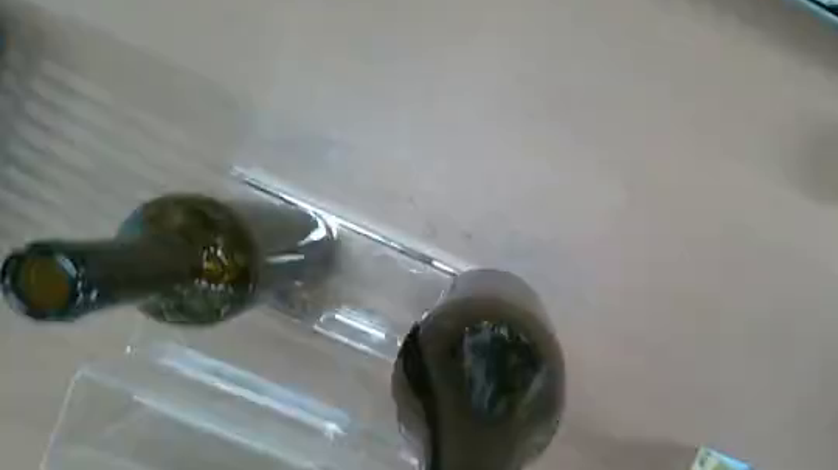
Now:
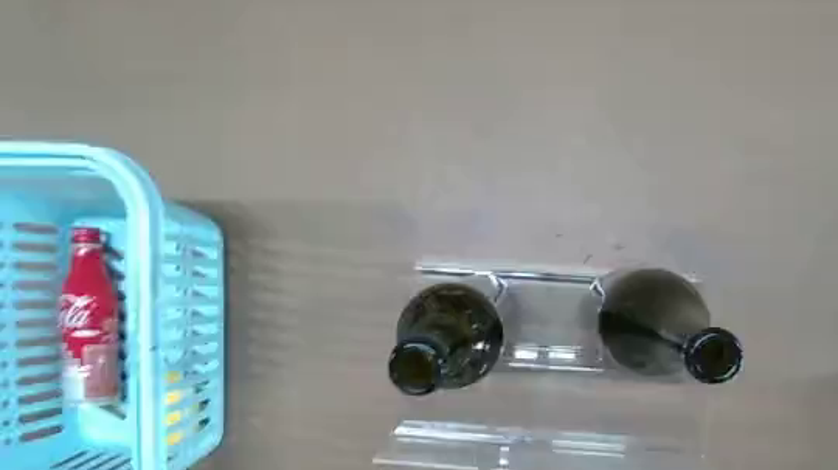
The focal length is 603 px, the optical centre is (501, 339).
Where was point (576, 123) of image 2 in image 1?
[471, 87]
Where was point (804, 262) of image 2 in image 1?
[645, 321]
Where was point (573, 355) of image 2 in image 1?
[383, 335]
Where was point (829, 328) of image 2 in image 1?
[645, 393]
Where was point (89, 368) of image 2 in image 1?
out of view
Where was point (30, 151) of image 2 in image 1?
out of view
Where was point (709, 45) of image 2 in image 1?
[634, 66]
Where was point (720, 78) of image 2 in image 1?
[632, 104]
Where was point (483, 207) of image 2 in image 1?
[338, 136]
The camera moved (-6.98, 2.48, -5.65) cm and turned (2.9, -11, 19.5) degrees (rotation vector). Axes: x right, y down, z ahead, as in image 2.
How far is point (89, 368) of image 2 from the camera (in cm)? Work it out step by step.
Match in image 1: out of view, so can't triangulate
Depth by eye ≈ 60.5 cm
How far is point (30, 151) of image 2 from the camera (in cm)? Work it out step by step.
Match in image 1: out of view, so can't triangulate
Depth by eye ≈ 45.7 cm
